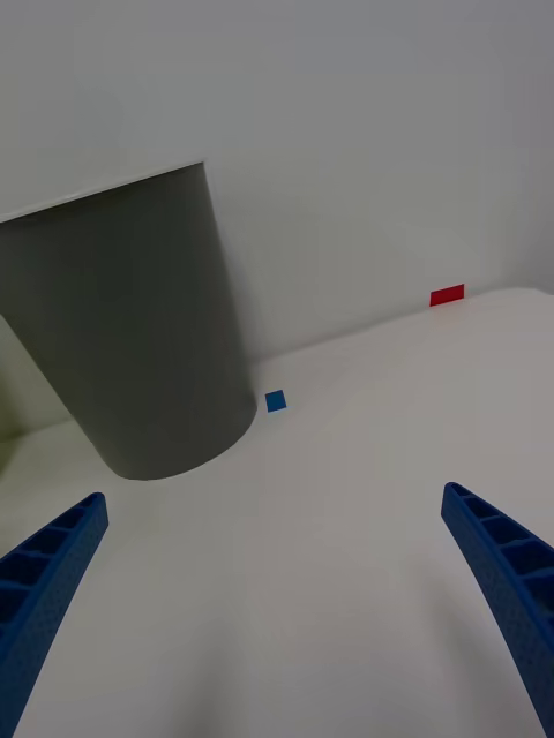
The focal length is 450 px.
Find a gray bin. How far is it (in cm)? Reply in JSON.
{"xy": [132, 333], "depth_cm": 32.2}
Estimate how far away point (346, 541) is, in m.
0.28
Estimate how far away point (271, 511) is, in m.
0.32
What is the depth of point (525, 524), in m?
0.26
